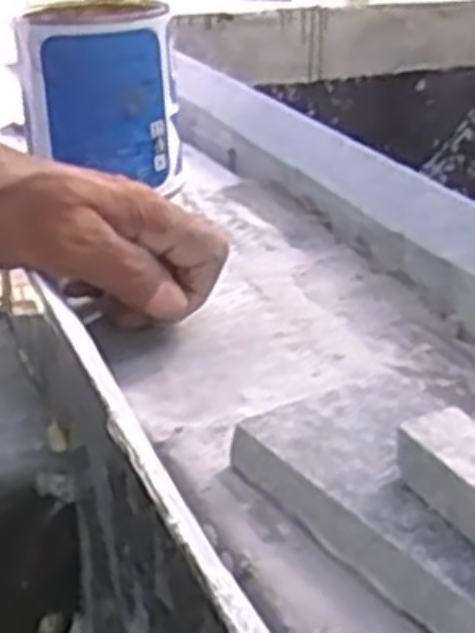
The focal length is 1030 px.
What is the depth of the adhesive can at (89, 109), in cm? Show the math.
Edges: (160, 1), (160, 193)
True size ≈ 12.4 cm
Size in pixels = 193 - 1 = 192 px
Depth = focal length · true size / size in pixels = 1030 · 12.4 / 192 = 66.5 cm
